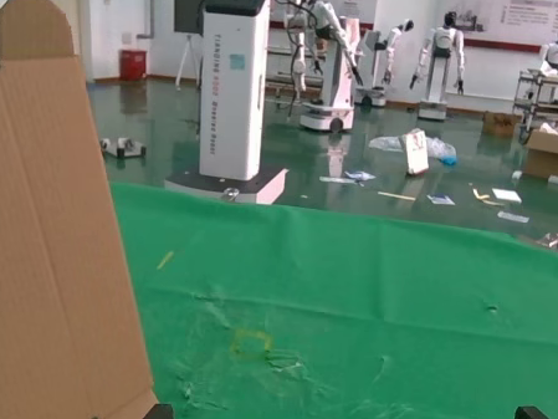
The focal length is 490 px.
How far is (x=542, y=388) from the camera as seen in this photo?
0.421 m

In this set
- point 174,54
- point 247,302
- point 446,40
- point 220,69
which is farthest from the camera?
point 174,54

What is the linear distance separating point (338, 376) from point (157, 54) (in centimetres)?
674.1

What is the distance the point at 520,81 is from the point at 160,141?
174.80 inches

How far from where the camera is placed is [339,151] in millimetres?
4529

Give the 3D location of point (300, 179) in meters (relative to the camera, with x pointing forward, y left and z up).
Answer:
(3.612, -0.159, 0.220)

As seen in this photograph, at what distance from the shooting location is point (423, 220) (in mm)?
3020

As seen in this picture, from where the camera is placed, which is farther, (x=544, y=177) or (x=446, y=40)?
(x=446, y=40)

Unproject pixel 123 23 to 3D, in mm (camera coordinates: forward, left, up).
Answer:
(6261, 1953, 2352)

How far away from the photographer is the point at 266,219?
2.531ft

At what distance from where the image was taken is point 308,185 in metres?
3.496

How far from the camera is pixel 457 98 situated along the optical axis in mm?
6172

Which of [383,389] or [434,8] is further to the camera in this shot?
[434,8]

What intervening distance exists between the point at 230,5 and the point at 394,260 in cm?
200.7

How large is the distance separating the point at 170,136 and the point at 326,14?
1.984 metres

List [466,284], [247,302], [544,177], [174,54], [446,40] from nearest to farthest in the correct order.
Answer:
[247,302] < [466,284] < [544,177] < [446,40] < [174,54]

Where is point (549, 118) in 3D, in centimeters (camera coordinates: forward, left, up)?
(526.4, -303.0, 101.7)

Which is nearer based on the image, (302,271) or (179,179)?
(302,271)

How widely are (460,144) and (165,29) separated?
4017 millimetres

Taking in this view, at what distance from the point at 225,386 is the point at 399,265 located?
1.068ft

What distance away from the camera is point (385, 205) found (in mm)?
3217

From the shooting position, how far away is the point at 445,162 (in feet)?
14.468

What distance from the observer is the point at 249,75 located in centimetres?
236.9
